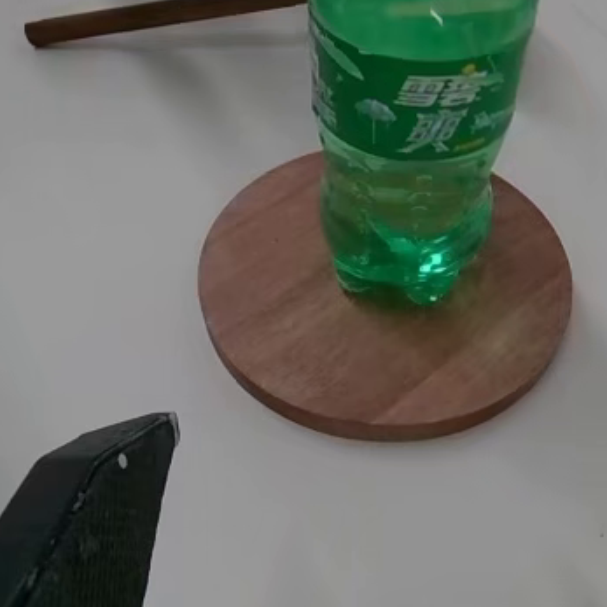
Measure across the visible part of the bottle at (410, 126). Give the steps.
Physical size ≈ 5.3 cm
Edge pixels: (319, 126), (506, 126)
Size in pixels = 506 - 319 = 187 px
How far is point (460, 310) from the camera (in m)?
0.26
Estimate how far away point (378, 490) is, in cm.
22.6
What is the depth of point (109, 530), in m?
0.08
